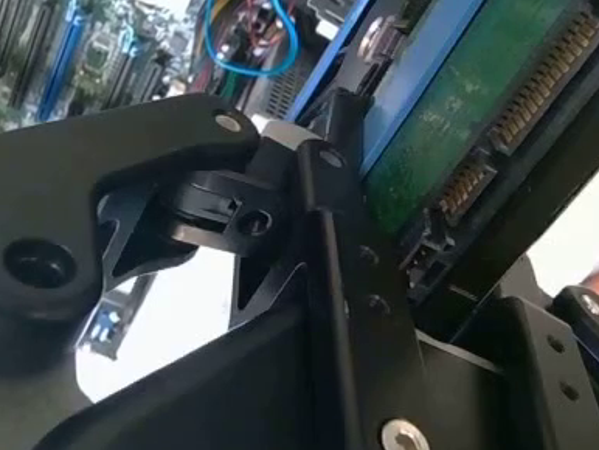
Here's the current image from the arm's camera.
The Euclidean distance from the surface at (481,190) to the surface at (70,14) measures 39.9 cm.
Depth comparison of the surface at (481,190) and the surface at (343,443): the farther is the surface at (481,190).
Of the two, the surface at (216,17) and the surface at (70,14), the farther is the surface at (70,14).
